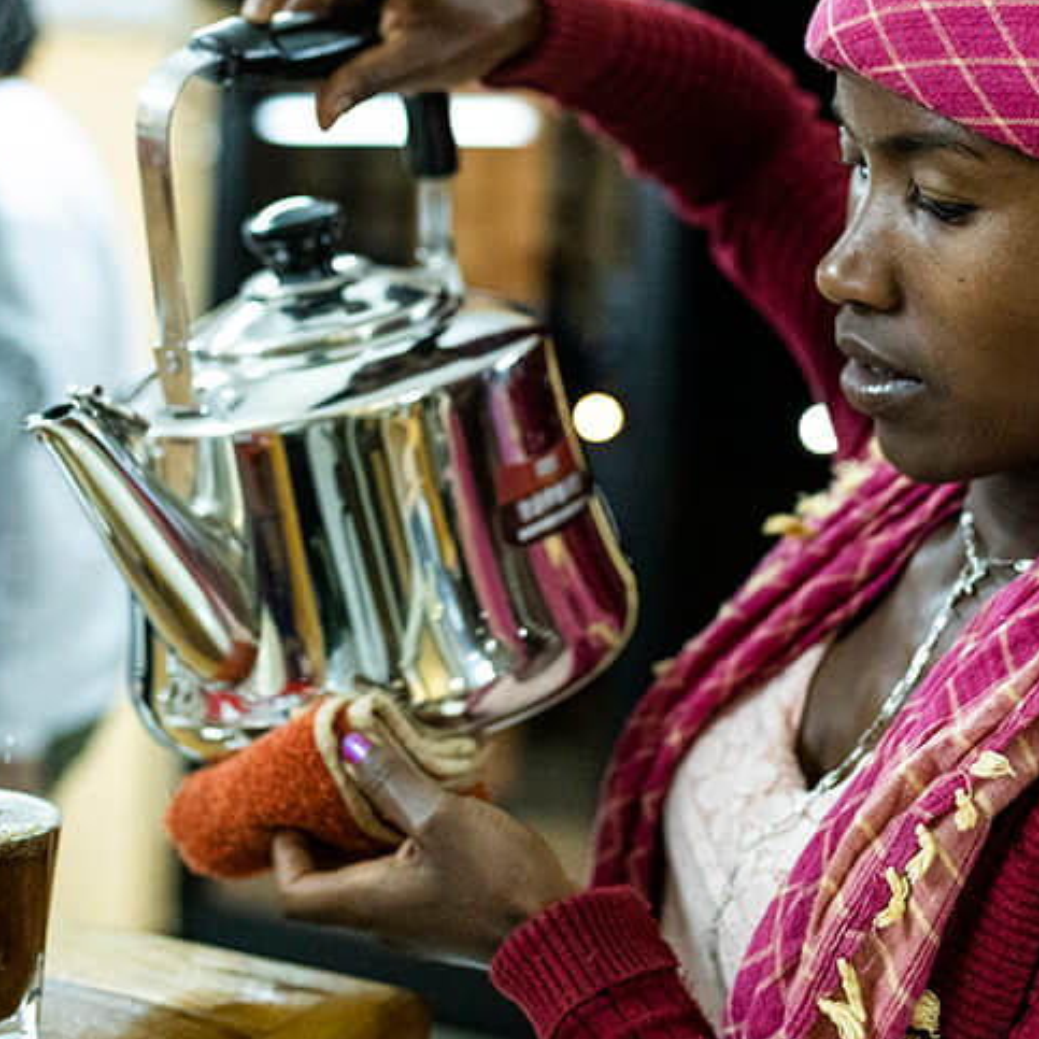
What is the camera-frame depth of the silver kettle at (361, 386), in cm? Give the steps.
Edges: (205, 26), (479, 736)
Real size across the view ≈ 34.6 cm
Apparent size = sqrt((479 - 205)^2 + (736 - 26)^2) = 761 px
Focal length ≈ 1880 px
Distance from the camera = focal length * real size / apparent size = 1880 * 34.6 / 761 = 85.5 cm
